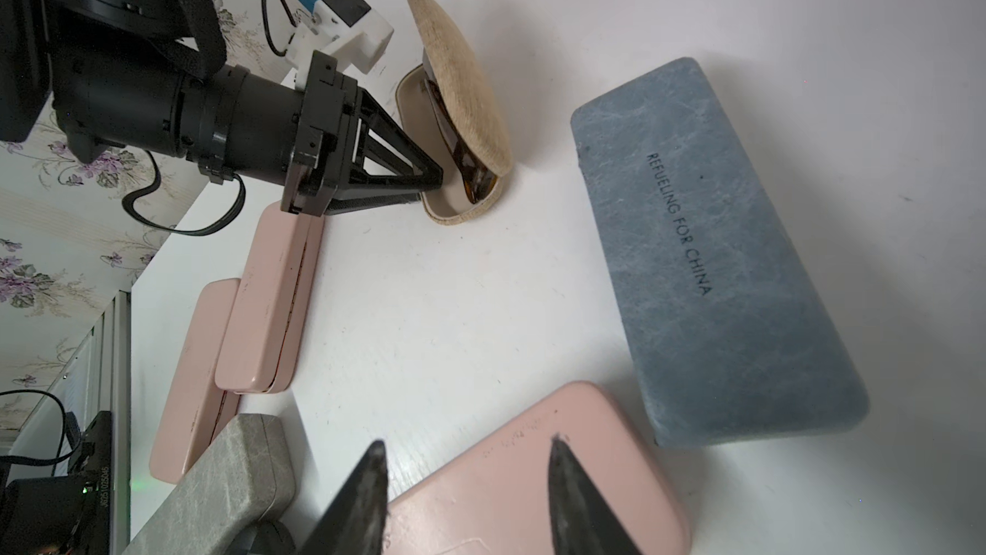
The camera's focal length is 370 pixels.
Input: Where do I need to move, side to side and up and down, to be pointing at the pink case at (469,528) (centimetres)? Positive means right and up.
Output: [0, -9]
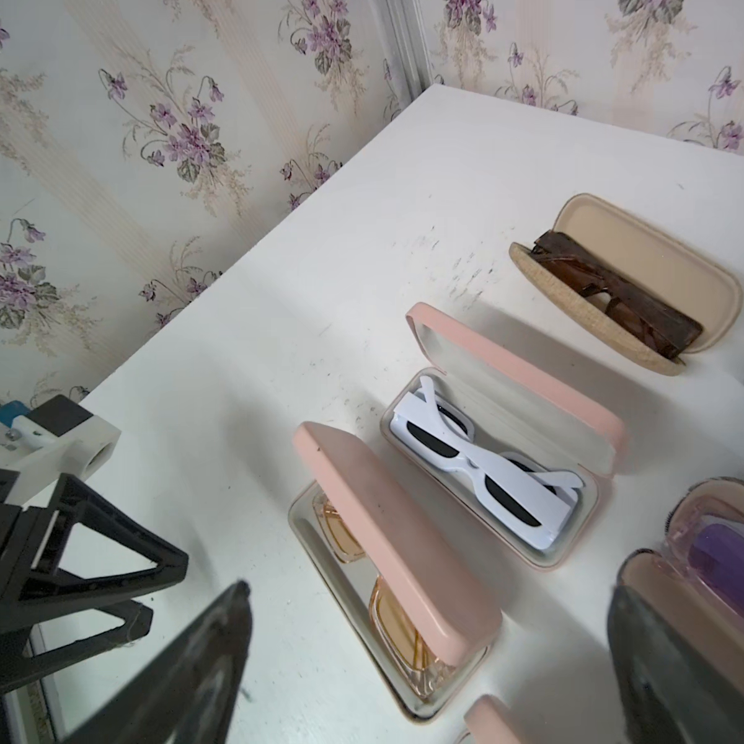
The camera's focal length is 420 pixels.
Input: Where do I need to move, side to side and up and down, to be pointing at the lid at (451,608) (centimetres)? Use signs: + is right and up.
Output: [2, -11]
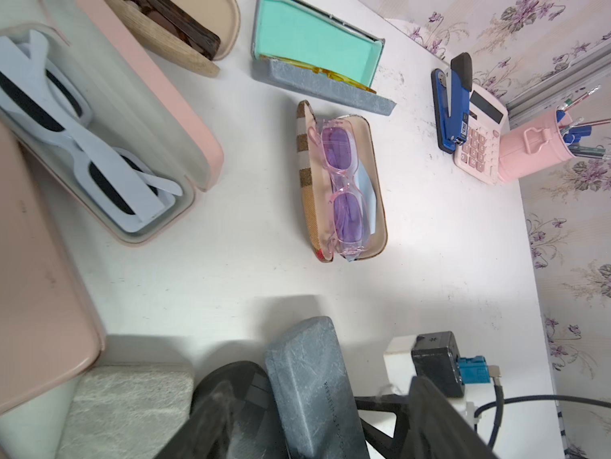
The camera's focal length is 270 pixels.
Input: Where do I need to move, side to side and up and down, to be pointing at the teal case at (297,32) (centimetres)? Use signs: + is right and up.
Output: [-3, 15]
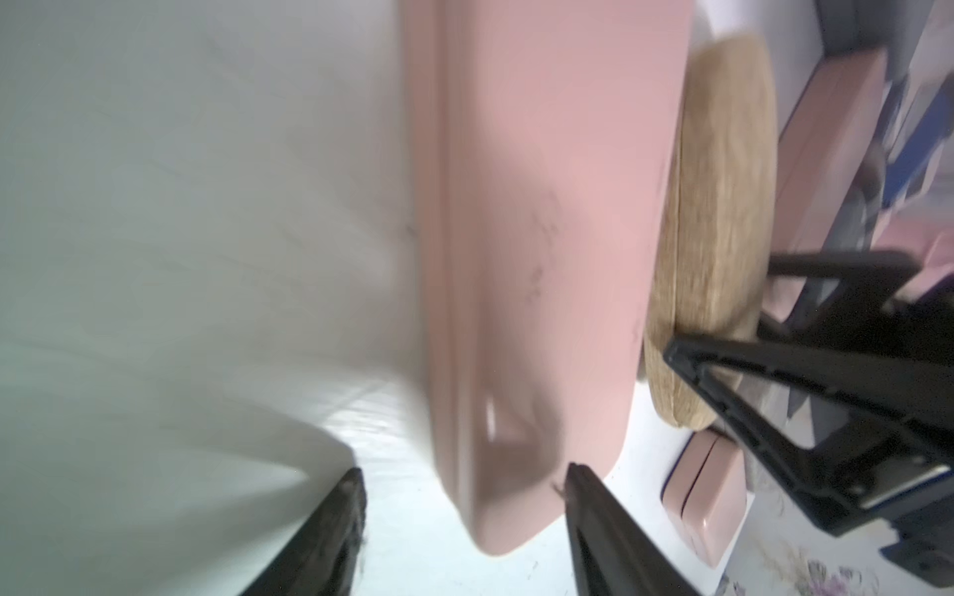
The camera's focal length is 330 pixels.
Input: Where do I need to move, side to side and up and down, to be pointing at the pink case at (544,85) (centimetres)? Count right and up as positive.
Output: [1, 9]
